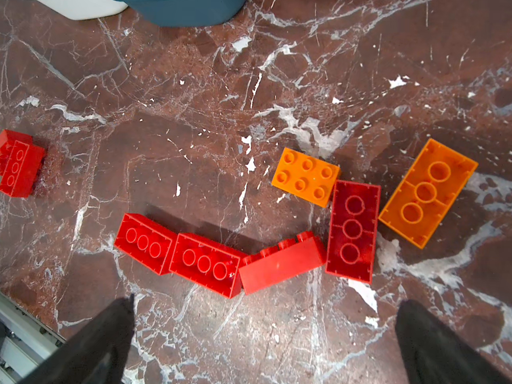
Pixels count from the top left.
Camera's-eye view: which sideways move, left or right, would risk hitting the orange brick at [430, 187]?
Right.

Trimming one side off the image so that the orange brick at [430, 187] stays in, which side goes, the left or right?
Left.

